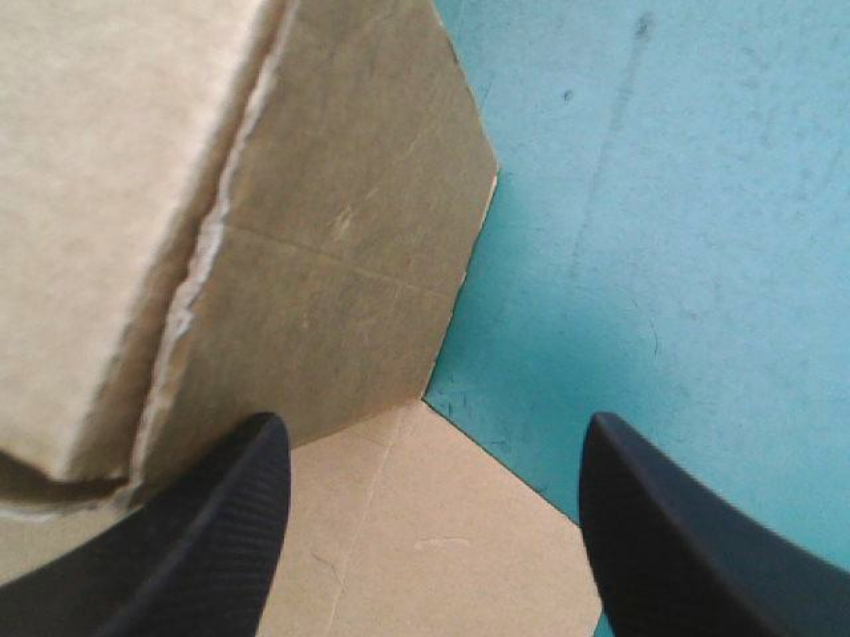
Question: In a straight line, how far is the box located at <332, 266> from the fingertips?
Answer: Estimated at 4.2 cm.

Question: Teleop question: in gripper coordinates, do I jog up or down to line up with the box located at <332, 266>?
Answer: It's up in the gripper's frame.

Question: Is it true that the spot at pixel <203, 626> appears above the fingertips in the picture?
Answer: No.

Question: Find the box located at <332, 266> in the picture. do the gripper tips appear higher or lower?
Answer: The gripper tips are lower in the picture.

